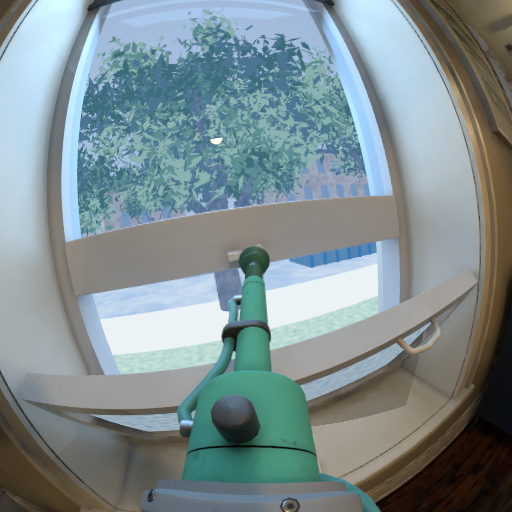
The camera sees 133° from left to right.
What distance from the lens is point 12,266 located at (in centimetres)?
19.7

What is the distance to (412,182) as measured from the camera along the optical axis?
0.448 meters

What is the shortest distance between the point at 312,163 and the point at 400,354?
519.1 centimetres

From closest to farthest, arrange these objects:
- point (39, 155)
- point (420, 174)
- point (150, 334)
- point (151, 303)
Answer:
point (39, 155), point (420, 174), point (150, 334), point (151, 303)

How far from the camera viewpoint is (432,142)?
0.350 metres

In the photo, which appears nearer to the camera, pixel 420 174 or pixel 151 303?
pixel 420 174

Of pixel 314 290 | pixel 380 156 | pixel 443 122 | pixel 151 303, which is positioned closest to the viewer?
pixel 443 122

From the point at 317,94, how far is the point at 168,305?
23.481ft

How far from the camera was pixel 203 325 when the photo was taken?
4524 mm

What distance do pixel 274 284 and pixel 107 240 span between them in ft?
23.994

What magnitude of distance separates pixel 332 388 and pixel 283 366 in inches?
13.97

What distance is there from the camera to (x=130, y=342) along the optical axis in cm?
386.2

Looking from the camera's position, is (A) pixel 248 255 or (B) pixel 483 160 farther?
(B) pixel 483 160

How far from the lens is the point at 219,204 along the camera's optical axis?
5.022m

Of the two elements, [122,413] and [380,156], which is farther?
[380,156]

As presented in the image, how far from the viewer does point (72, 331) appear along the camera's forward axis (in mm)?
337

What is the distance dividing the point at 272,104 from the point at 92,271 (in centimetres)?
464.3

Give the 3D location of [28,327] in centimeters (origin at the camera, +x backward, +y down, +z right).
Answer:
(-21.1, 11.8, -37.4)

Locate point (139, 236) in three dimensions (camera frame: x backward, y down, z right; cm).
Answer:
(-35.4, -3.5, -20.7)

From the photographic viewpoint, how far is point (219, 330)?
418.4 centimetres

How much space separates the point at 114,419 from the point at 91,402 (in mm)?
176

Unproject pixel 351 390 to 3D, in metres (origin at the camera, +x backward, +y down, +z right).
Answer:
(-0.509, 0.383, 0.272)

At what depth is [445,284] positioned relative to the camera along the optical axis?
0.895 feet
